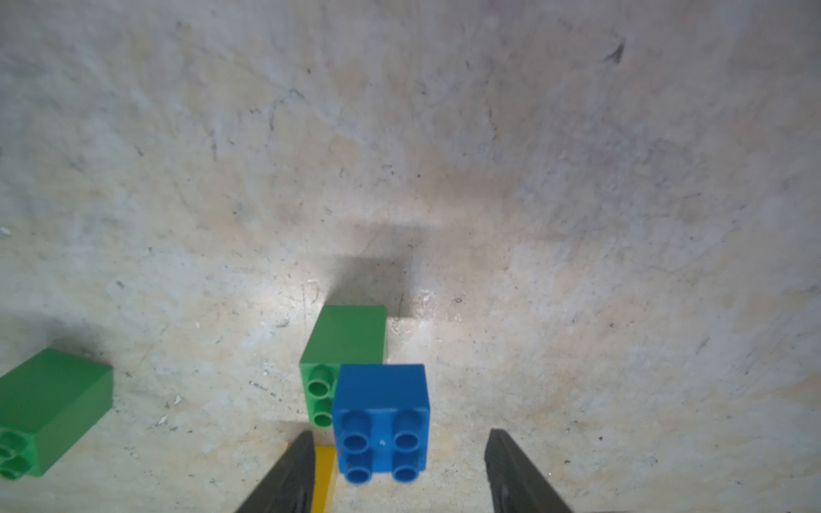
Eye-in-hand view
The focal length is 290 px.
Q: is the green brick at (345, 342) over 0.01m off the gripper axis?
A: yes
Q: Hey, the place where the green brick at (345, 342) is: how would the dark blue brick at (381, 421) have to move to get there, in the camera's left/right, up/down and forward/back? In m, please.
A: left 0.017m, up 0.019m, forward 0.024m
